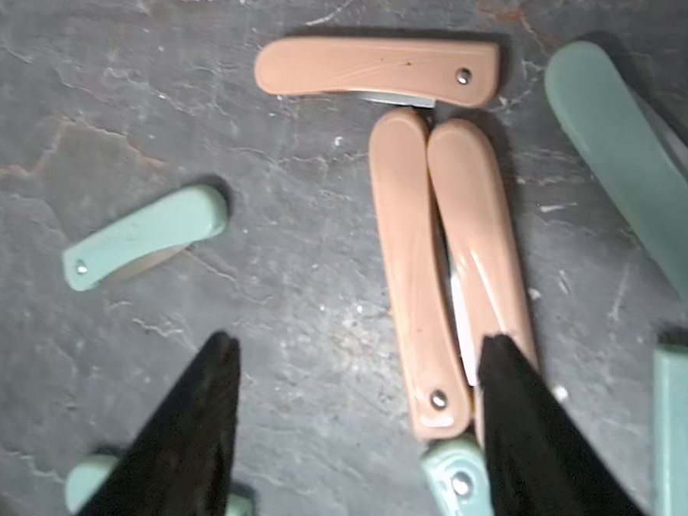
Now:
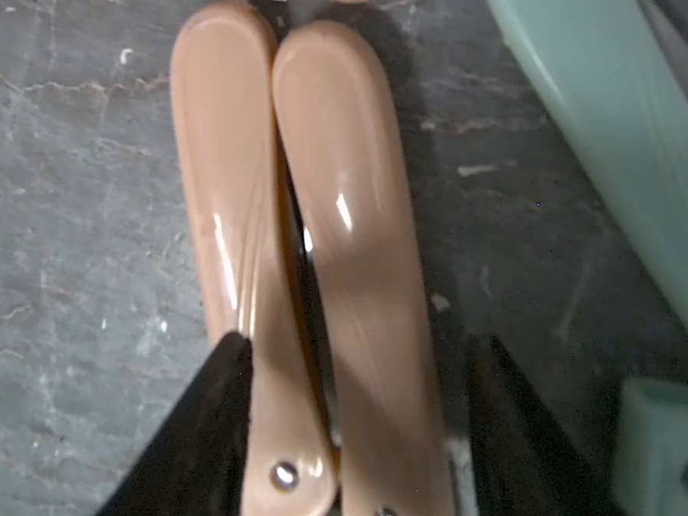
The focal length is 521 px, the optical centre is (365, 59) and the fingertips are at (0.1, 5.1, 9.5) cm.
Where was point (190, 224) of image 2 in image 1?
[378, 243]
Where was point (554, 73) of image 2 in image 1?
[592, 148]
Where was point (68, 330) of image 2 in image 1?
[299, 311]
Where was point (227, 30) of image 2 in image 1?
[401, 125]
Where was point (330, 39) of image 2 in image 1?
[460, 129]
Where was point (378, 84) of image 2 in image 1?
[489, 155]
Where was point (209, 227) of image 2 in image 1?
[391, 239]
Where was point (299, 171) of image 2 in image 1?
[444, 206]
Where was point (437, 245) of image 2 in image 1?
[530, 256]
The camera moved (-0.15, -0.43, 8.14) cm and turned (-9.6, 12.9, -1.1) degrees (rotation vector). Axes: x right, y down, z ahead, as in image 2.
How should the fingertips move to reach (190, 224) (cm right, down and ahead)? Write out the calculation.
In image 1: (378, 243)
Lens distortion: small, but non-square pixels can throw off triangulation
Depth by eye ≈ 10.8 cm
Right of the camera ≈ -3.6 cm
Down from the camera ≈ 3.2 cm
From the fingertips = (right, down, depth) - fingertips = (-3.6, 3.2, 10.8) - (0.1, 5.1, 9.5) = (-3.7, -1.9, 1.3) cm
Would closing now pinch that exact spot? no
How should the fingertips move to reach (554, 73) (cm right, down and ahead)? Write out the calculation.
In image 1: (592, 148)
Lens distortion: small
Without the rotation = (592, 148) rotated by (9.6, -12.9, 1.1) degrees = (460, 59)
Disparity in x = 460 - 554 = -94 px
Pixels from centre = 460 - 365 = 95 px
Depth = (focal length * move right - pixels from centre * move ahead) / disparity = (521 * (-0.15) - 95 * 8.14) / (-94) = (-78.15 - 773.3) / (-94) = -851.45 / (-94) = 9.1 cm
Right of the camera = (x - centre x) * depth / focal length = (554 - 365) * 9.1 / 521 = 3.3 cm
Down from the camera = (y - centre y) * depth / focal length = (73 - 59) * 9.1 / 521 = 0.2 cm
From the fingertips = (right, down, depth) - fingertips = (3.3, 0.2, 9.1) - (0.1, 5.1, 9.5) = (3.2, -4.9, -0.4) cm
Would closing now pinch that exact spot? no
